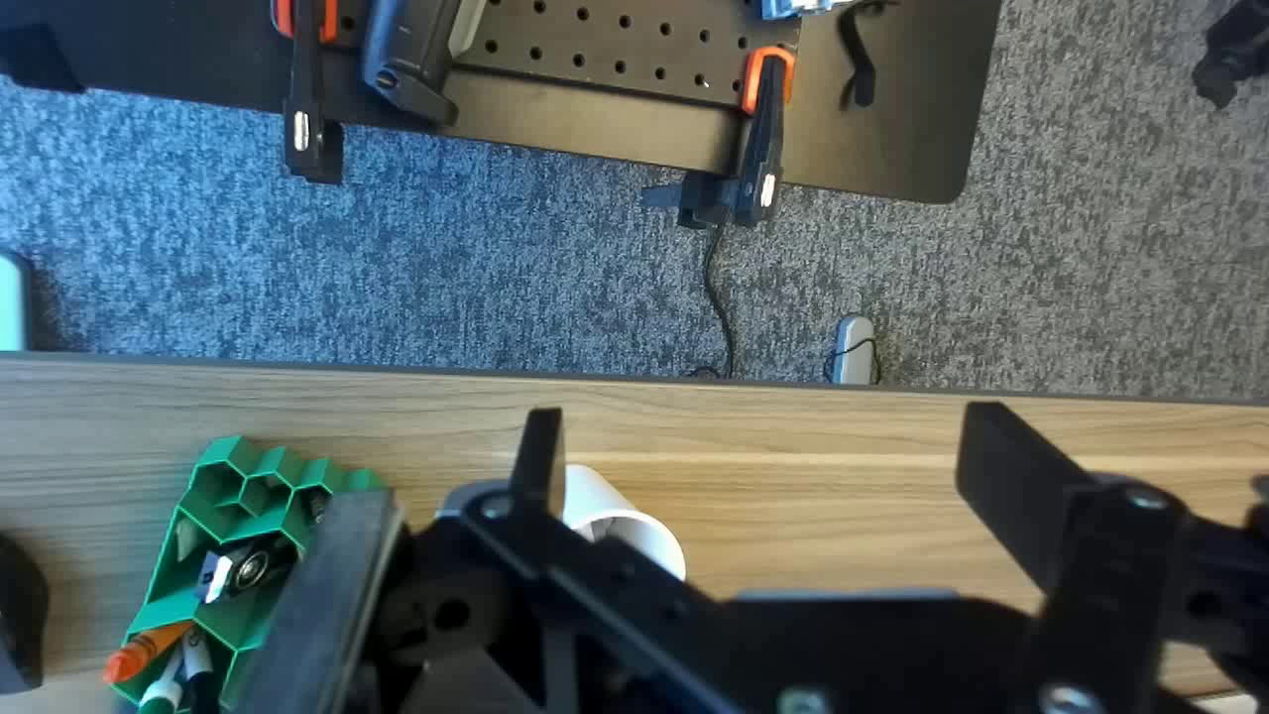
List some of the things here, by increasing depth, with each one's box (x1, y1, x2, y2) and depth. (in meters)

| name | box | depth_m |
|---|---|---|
| orange marker | [102, 621, 192, 684] | 0.339 |
| black plastic object | [195, 534, 297, 603] | 0.375 |
| black plastic object | [362, 0, 464, 126] | 0.376 |
| white marker | [181, 626, 219, 714] | 0.377 |
| black clamp | [279, 0, 343, 184] | 0.405 |
| green honeycomb organizer | [112, 435, 384, 711] | 0.415 |
| black plastic object | [735, 57, 786, 227] | 0.420 |
| black plastic object | [455, 0, 802, 108] | 0.434 |
| black clamp | [642, 47, 795, 229] | 0.487 |

